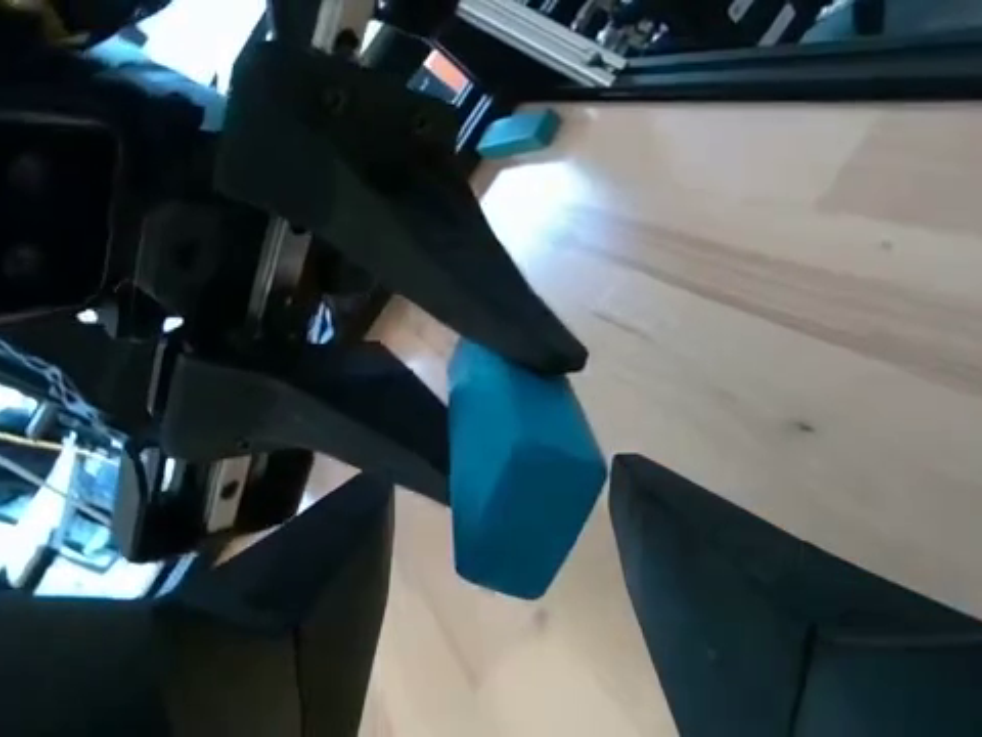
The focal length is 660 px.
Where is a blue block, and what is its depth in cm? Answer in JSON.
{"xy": [524, 451], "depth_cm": 9.1}
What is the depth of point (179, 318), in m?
0.156
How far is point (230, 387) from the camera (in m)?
0.147
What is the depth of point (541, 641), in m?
0.258
